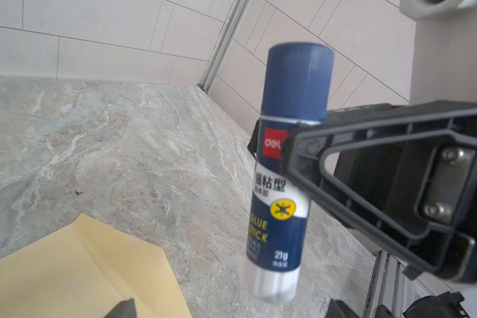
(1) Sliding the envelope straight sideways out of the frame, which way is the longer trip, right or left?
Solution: right
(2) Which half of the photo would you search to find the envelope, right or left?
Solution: left
